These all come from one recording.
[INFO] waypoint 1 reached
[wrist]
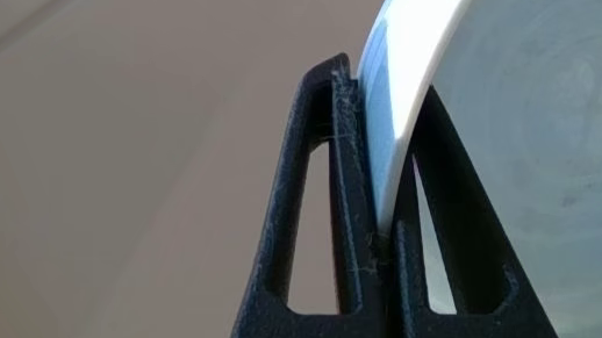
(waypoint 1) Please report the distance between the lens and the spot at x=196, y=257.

It's 34.1 centimetres away.

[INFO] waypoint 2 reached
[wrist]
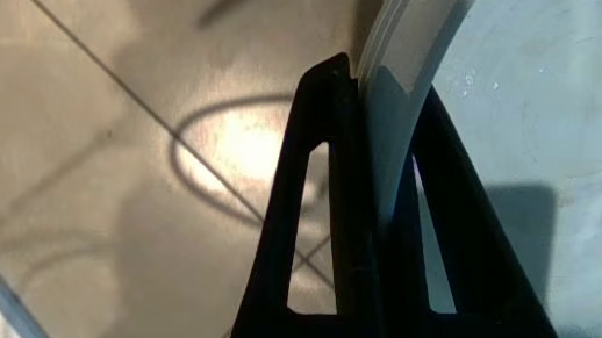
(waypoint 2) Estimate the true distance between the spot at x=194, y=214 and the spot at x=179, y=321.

Around 9.6 centimetres.

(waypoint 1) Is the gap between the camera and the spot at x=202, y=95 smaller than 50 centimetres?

Yes

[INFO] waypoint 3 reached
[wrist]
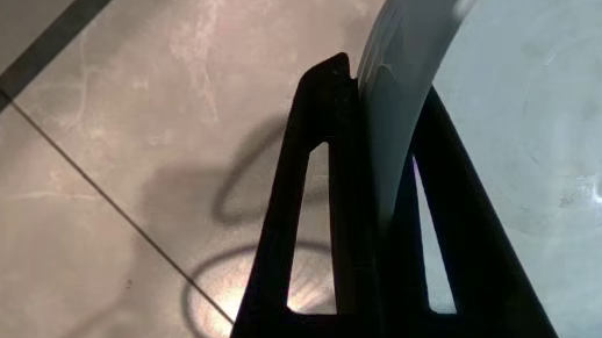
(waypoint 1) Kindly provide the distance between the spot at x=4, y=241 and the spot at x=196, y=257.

That's roughly 10.8 centimetres.

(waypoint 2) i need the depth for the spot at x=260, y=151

Depth: 62.0 centimetres.

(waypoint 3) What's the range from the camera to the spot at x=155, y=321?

It's 65.9 centimetres away.

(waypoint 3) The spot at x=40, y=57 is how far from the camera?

66.4 centimetres from the camera.

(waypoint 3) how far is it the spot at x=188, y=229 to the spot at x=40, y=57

Close to 20.3 centimetres.

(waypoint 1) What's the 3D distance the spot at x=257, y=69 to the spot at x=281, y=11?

About 3.2 centimetres.

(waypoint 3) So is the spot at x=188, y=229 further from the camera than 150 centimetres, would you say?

No

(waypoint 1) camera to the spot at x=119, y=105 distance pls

The camera is 37.9 centimetres from the spot at x=119, y=105.

